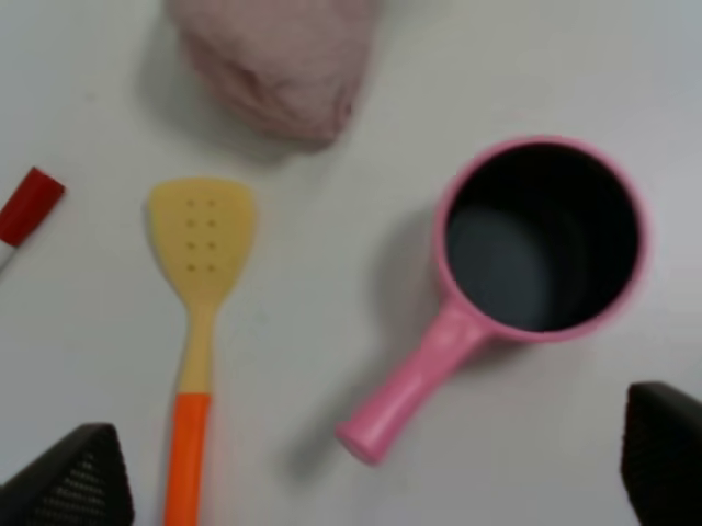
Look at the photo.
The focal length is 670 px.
[request] What distance is the pink saucepan located at (538, 235) from the camera at? A rough figure will do.
[reply] ~296 millimeters
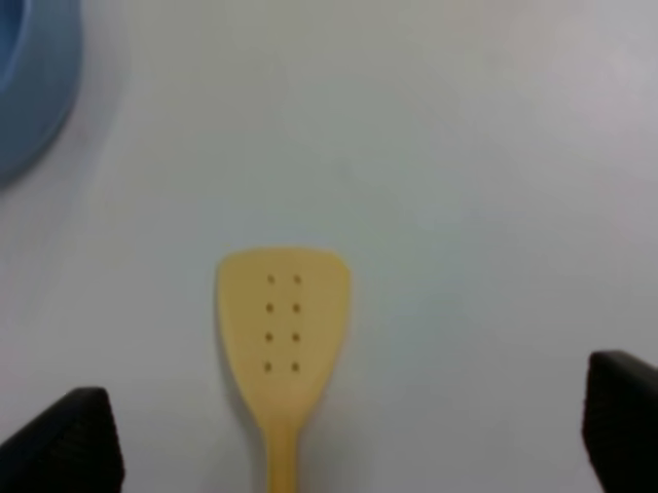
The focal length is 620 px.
[request] What distance is the point at (558, 299) from the camera at? A rough figure will do.
[reply] ~222 millimeters
